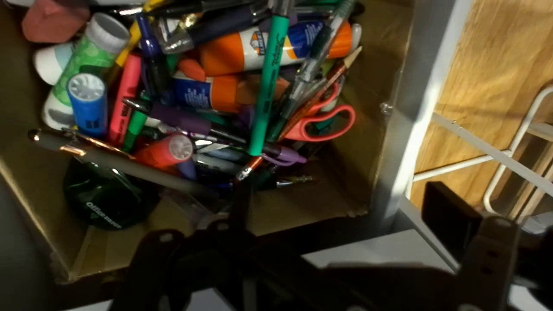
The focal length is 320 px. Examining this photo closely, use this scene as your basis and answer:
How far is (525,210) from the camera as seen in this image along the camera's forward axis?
44.46 inches

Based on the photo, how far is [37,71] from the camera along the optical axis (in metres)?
0.192

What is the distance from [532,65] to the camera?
89.1 centimetres

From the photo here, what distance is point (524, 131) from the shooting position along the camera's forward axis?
1021 mm

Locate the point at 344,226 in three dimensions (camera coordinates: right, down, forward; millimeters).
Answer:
(57, 60, 276)

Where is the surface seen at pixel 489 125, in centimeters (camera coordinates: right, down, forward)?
(64.4, -9.6, 97.1)

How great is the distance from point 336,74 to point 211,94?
0.095m

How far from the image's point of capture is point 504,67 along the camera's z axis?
2.816ft

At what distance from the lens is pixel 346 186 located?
0.939 feet

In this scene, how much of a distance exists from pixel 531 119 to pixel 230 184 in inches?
44.27

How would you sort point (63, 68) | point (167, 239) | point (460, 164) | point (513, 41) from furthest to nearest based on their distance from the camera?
1. point (460, 164)
2. point (513, 41)
3. point (63, 68)
4. point (167, 239)

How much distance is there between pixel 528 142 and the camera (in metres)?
1.078

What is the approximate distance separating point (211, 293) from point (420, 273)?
0.141m

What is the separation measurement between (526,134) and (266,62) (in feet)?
3.907

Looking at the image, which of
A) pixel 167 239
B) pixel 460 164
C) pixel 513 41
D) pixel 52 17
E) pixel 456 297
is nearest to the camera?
pixel 456 297

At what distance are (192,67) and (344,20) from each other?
0.333ft

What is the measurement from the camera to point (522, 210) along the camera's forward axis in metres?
1.133

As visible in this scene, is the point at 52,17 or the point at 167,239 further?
the point at 52,17

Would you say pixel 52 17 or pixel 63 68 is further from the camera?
pixel 63 68

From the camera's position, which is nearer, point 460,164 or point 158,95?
point 158,95

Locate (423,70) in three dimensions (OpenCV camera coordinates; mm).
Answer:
(92, -56, 203)

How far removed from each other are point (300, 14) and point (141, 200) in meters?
0.173

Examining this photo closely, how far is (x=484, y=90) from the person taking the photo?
0.879 metres
